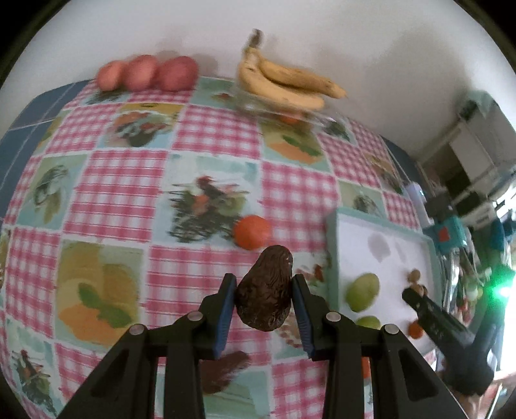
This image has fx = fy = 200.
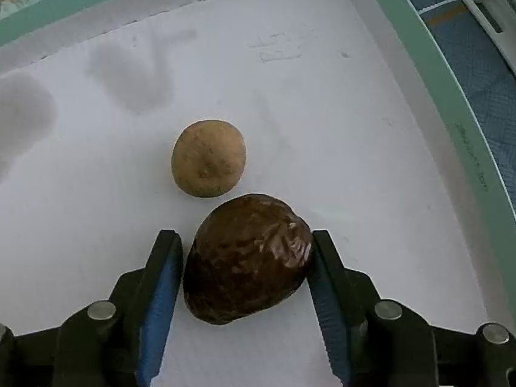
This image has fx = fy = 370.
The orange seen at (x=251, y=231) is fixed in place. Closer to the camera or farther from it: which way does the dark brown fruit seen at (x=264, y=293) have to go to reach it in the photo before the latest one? Farther
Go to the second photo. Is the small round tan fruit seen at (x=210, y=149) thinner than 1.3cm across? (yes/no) No
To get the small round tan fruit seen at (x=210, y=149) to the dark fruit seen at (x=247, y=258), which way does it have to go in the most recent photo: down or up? Down
